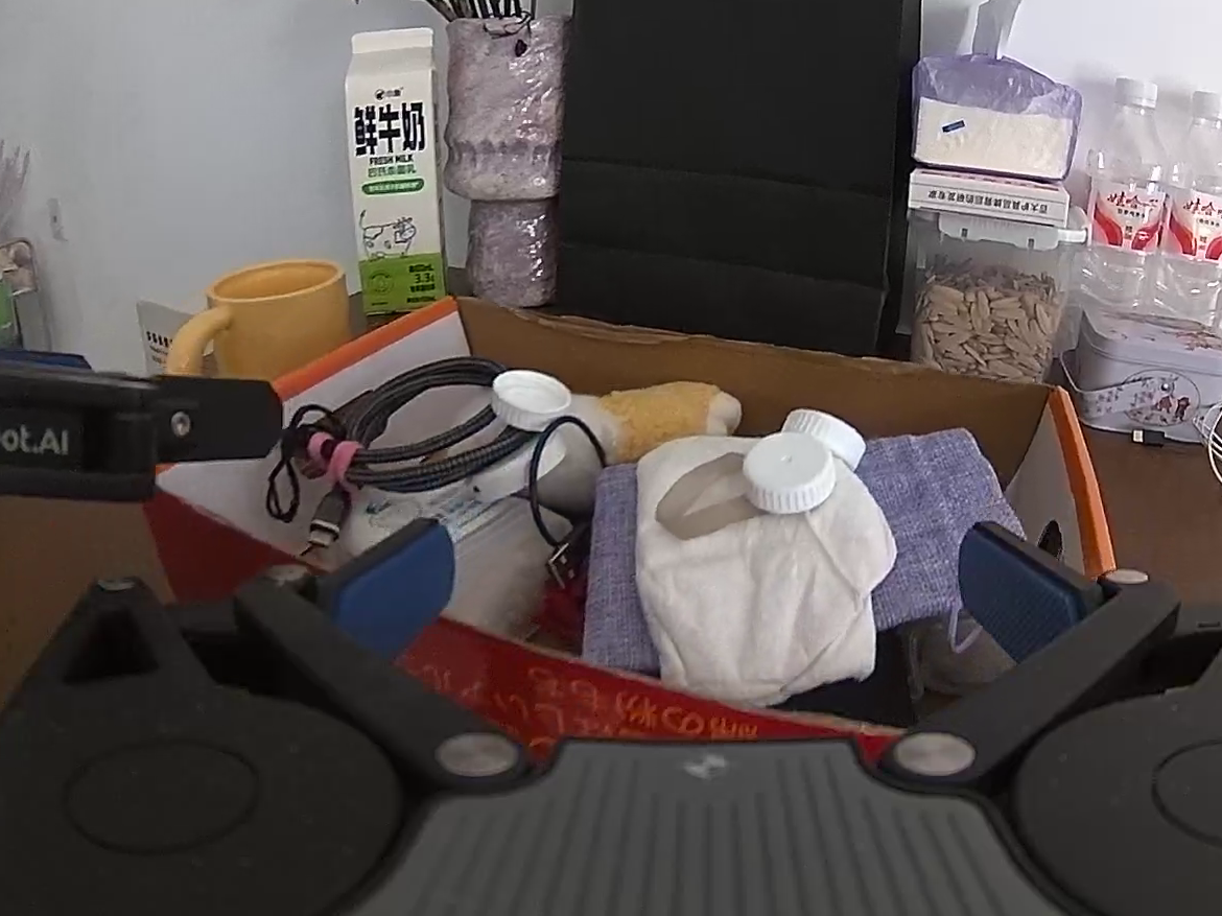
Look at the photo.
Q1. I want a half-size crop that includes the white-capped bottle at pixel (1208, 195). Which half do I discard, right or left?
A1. Left.

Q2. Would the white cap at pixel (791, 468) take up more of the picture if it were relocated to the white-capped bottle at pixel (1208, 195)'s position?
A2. No.

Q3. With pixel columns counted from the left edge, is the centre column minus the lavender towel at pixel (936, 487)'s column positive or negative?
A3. Negative.

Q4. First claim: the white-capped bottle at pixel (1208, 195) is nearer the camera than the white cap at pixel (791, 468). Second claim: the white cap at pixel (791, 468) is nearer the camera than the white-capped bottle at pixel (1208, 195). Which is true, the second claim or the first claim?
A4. The second claim.

